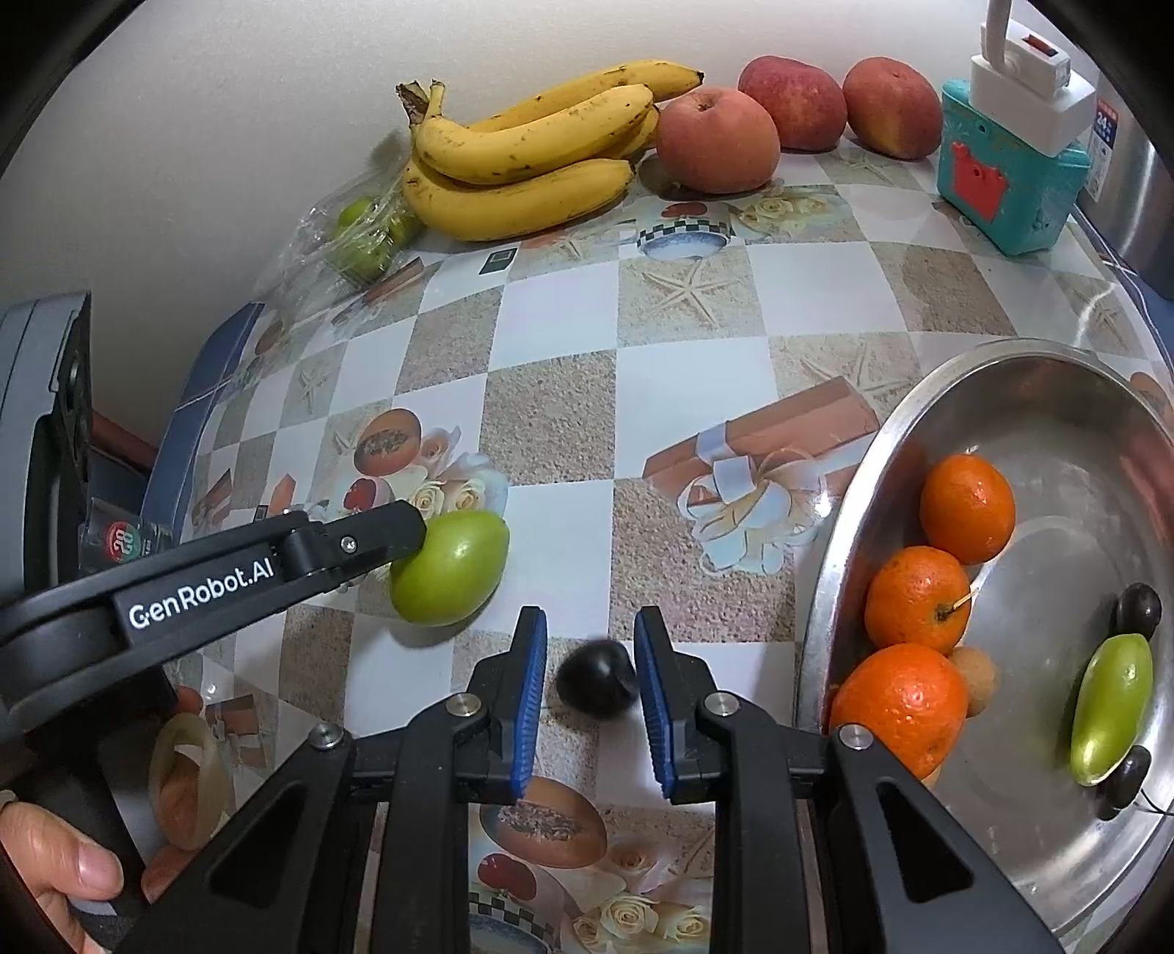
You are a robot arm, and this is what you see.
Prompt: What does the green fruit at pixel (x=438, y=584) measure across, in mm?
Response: 32

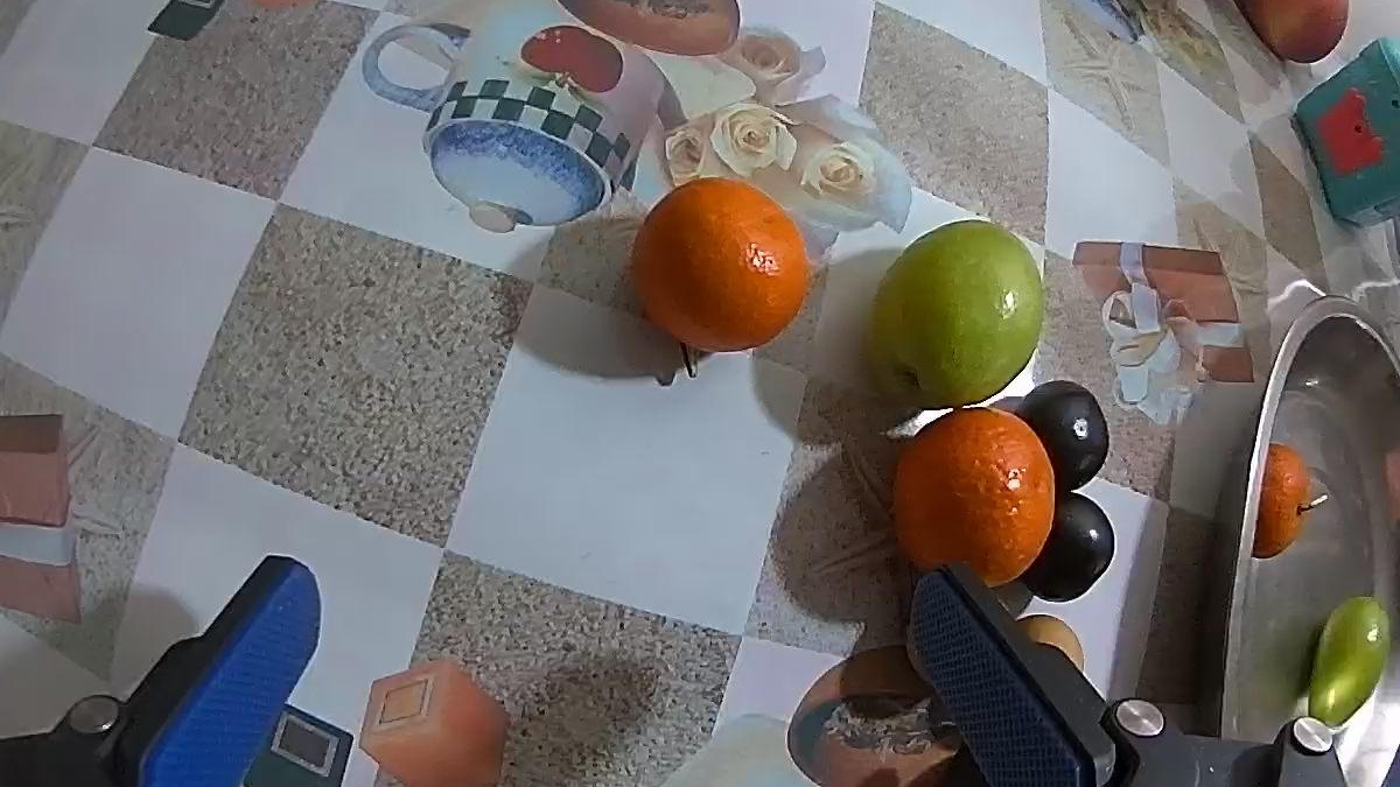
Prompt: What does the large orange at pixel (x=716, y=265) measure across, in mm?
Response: 36

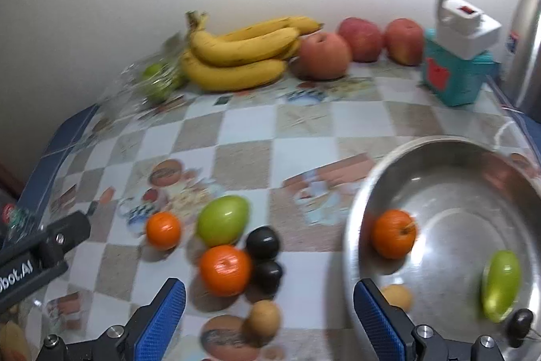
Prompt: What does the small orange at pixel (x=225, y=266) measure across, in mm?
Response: 38

